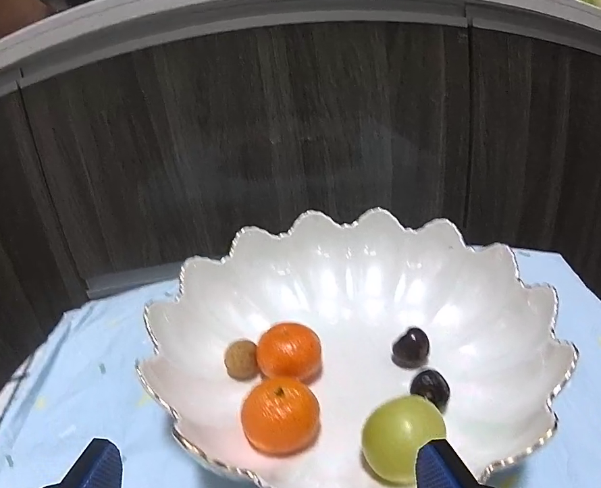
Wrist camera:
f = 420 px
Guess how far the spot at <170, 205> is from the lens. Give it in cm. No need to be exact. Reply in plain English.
The distance from the camera to the spot at <170, 205> is 54 cm.
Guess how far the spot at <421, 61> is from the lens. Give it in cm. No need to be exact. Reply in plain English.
The distance from the camera to the spot at <421, 61> is 49 cm.
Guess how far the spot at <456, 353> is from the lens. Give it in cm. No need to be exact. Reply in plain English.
The distance from the camera to the spot at <456, 353> is 30 cm.
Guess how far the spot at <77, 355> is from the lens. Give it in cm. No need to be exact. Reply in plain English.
The distance from the camera to the spot at <77, 355> is 33 cm.
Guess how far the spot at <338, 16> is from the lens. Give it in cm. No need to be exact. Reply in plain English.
The distance from the camera to the spot at <338, 16> is 46 cm.
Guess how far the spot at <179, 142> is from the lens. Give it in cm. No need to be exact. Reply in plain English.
The distance from the camera to the spot at <179, 142> is 51 cm.
